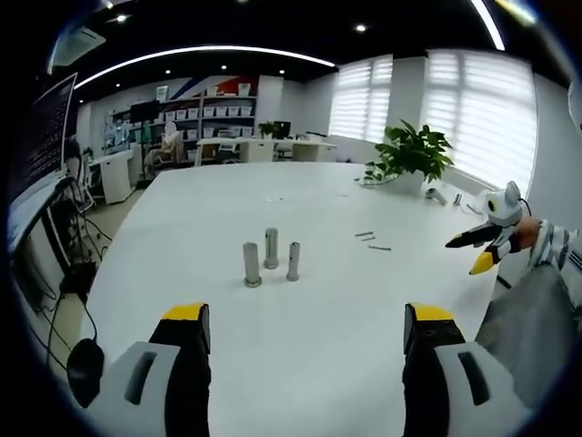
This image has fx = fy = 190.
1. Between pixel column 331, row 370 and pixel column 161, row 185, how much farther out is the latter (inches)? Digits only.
18.1
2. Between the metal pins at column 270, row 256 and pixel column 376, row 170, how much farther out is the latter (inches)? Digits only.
20.8
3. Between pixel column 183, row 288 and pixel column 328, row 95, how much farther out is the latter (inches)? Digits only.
141.8
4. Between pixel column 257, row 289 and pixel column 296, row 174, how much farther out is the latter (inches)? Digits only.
25.0
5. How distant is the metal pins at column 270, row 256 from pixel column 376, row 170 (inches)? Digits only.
28.3
